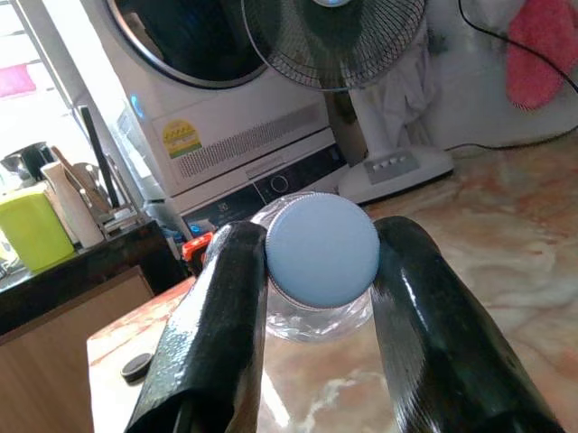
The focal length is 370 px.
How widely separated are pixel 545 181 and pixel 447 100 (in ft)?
1.51

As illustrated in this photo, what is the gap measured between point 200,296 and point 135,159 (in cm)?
112.5

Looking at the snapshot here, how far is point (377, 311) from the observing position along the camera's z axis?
0.09 meters

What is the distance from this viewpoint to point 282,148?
1.03 metres

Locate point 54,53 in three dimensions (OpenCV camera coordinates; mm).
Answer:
(-821, -578, 1265)

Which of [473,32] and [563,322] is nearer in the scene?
[563,322]

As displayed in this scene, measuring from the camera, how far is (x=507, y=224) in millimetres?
434

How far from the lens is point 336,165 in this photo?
1106 mm

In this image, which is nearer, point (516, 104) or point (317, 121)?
point (516, 104)

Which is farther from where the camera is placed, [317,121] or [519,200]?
[317,121]

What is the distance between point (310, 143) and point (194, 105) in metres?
0.34

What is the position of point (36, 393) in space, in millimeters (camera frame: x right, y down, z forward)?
(-615, 423, 888)

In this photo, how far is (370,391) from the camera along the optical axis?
27.2 centimetres

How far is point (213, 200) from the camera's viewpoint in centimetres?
95.7

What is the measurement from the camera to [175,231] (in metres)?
1.00

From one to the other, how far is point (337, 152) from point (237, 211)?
361 mm

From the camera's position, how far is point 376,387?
0.27 m

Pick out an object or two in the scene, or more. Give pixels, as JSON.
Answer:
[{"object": "clear plastic bottle", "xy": [318, 271]}]
